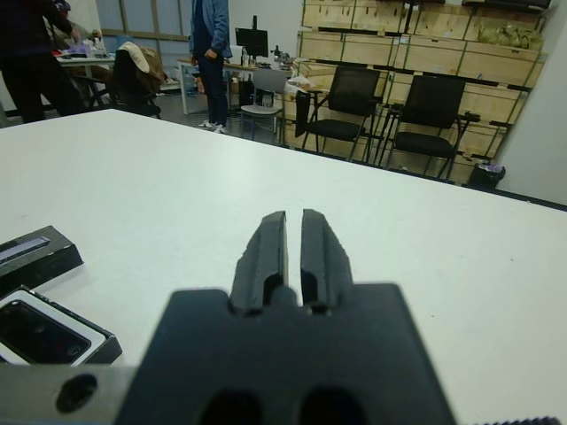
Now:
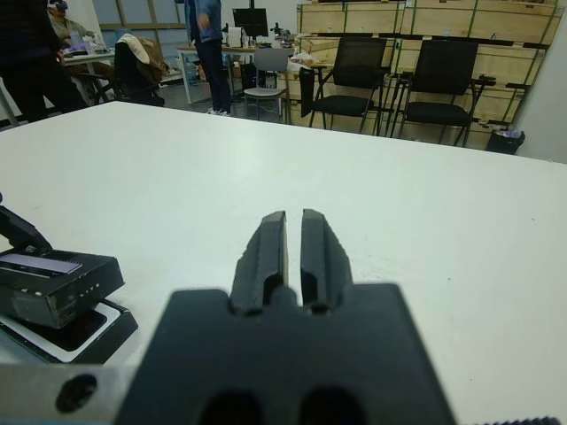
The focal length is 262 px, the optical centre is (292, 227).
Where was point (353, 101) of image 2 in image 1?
[346, 126]
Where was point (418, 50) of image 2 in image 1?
[409, 84]
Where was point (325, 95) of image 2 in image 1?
[319, 118]
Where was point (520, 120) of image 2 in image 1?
[502, 156]
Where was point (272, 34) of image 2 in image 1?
[272, 55]
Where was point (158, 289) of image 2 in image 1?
[145, 311]
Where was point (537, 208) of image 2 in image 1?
[517, 247]
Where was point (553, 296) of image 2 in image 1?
[531, 336]
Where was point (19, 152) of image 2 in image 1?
[9, 154]
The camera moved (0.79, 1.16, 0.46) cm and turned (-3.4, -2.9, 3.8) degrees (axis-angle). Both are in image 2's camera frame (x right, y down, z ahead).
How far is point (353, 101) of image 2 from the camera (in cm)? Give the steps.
Same point in image 1: (346, 126)
Lens distortion: small
Corrected for the turn = (346, 126) rotated by (3.4, 2.9, -3.8) degrees = (354, 102)
Shift in x = 354 − 353 = 1 px, too small to triangulate
Depth by eye ≈ 217.6 cm
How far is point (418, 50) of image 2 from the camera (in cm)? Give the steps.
Same point in image 1: (409, 84)
Lens distortion: small
Corrected for the turn = (409, 84) rotated by (3.4, 2.9, -3.8) degrees = (419, 51)
Shift in x = 419 − 418 = 1 px, too small to triangulate
Depth by eye ≈ 207.8 cm
